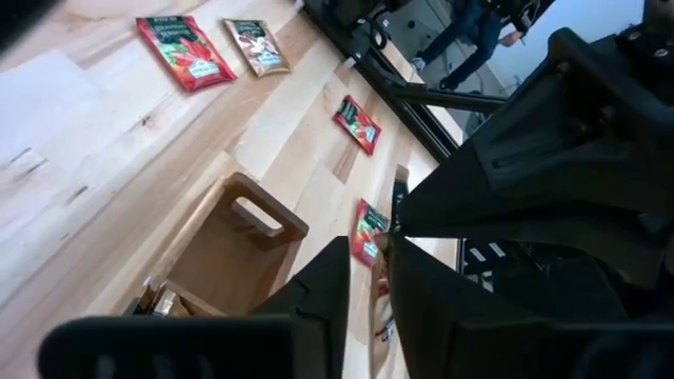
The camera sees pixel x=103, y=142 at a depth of 23.8 cm.
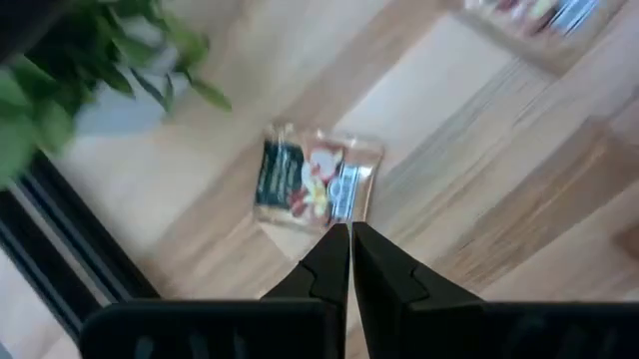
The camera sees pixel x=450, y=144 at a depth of 18.2 cm.
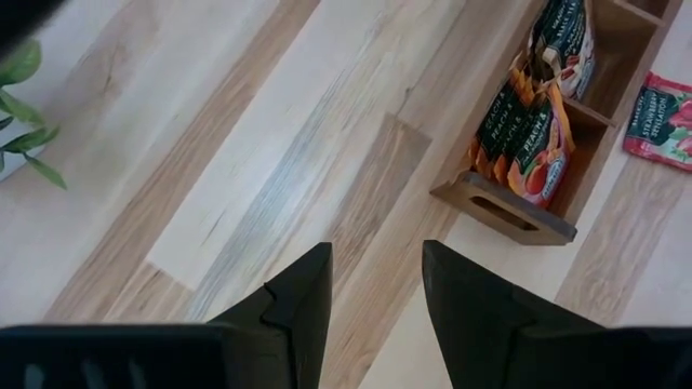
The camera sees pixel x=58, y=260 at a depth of 24.5 cm.
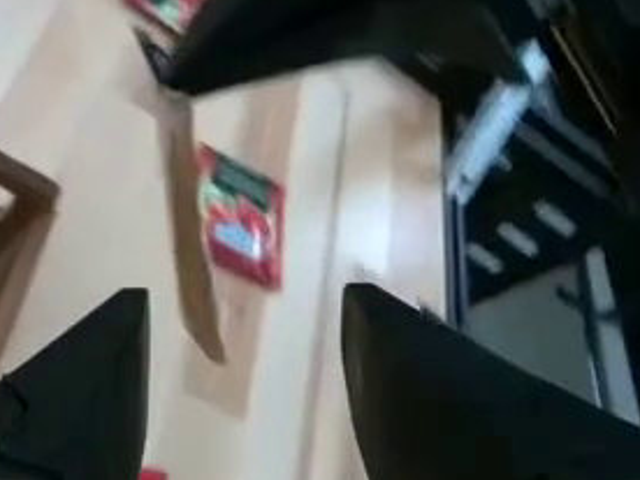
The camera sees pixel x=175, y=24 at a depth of 47.8 cm.
